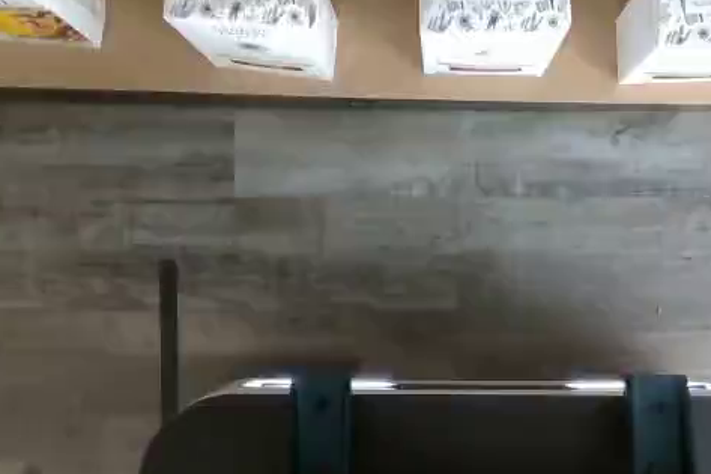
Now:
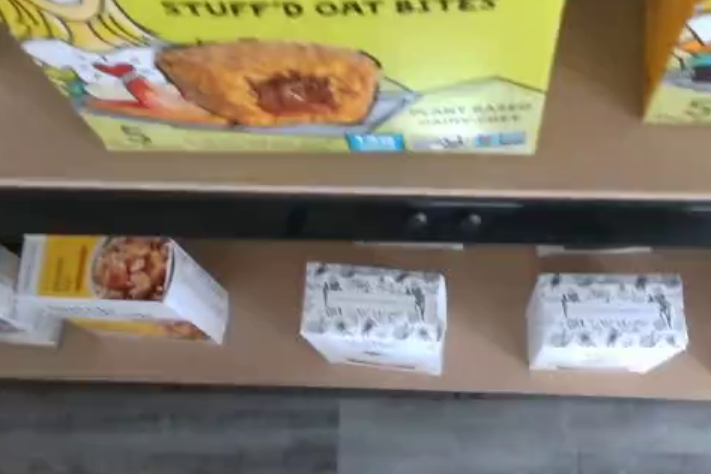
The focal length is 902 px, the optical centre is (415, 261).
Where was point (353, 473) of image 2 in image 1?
[251, 183]
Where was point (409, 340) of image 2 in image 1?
[280, 25]
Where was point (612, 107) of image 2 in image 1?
out of view
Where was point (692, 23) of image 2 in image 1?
out of view
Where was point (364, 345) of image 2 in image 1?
[235, 33]
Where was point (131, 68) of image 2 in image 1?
out of view
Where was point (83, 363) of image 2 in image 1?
out of view
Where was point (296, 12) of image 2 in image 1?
out of view
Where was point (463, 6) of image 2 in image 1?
out of view
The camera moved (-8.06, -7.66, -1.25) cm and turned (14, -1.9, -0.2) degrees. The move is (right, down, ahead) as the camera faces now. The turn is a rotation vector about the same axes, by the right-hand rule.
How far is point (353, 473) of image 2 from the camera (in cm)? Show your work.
Same point in image 1: (251, 183)
Lens distortion: small
Corrected for the turn = (251, 183) rotated by (-14, 1.9, 0.2) degrees = (280, 404)
Parallax in x = 280 - 353 = -73 px
Pixels from centre = 280 - 415 = -135 px
Depth = (focal length * move right - pixels from centre * move ahead) / parallax = (902 * (-8.06) - (-135) * (-1.25)) / (-73) = (-7270.12 - 168.75) / (-73) = -7438.87 / (-73) = 101.9 cm
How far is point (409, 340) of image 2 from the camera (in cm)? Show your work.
Same point in image 1: (280, 25)
Lens distortion: small
Corrected for the turn = (280, 25) rotated by (-14, 1.9, 0.2) degrees = (315, 251)
Parallax in x = 315 - 409 = -94 px
Pixels from centre = 315 - 415 = -100 px
Depth = (focal length * move right - pixels from centre * move ahead) / parallax = (902 * (-8.06) - (-100) * (-1.25)) / (-94) = (-7270.12 - 125) / (-94) = -7395.12 / (-94) = 78.7 cm
